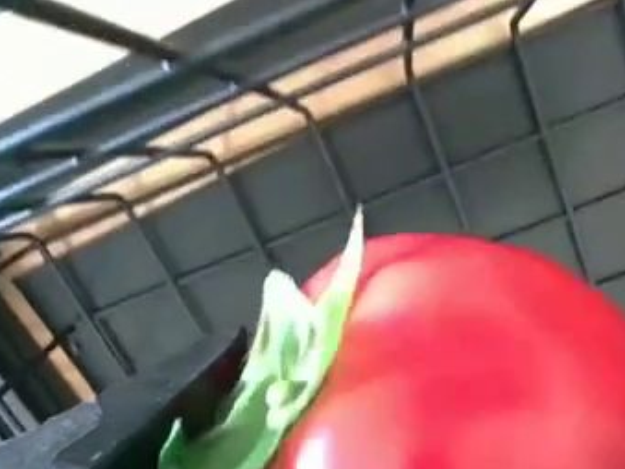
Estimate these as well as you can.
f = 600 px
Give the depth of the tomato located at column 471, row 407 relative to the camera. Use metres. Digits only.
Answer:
0.066
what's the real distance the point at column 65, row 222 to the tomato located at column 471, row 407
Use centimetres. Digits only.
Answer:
13.9
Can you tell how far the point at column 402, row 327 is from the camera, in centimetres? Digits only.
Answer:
7.6
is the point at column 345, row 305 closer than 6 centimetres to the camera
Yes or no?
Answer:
No.
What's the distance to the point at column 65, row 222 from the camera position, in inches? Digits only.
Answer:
6.8
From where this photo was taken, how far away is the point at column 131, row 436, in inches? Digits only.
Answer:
2.7
